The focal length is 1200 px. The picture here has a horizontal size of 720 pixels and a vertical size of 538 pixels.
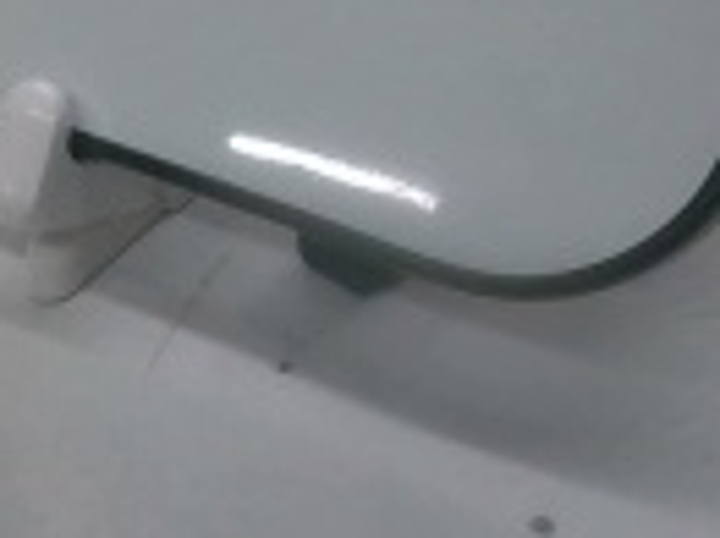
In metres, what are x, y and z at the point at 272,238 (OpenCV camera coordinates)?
(-0.015, -0.005, 0.200)

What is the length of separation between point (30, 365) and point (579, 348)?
0.083 metres

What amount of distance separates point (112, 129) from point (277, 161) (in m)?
0.029

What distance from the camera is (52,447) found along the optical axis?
0.561 feet

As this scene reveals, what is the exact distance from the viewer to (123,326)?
0.616 feet

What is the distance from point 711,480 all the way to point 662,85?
0.177 feet

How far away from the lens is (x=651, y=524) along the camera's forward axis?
0.506 feet

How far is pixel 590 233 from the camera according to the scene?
5.77 inches

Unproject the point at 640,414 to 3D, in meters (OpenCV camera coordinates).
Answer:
(0.039, 0.021, 0.168)

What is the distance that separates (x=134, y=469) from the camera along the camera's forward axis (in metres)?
0.167

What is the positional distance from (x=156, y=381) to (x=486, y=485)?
52 mm

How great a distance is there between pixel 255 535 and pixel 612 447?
50mm

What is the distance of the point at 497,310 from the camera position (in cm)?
18.4

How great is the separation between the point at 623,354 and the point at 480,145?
4.4 centimetres

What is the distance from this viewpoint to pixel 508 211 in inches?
5.93

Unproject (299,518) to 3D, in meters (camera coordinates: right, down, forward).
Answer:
(-0.008, 0.034, 0.159)

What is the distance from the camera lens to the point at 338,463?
0.165 metres

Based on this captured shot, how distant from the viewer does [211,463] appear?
0.167 meters
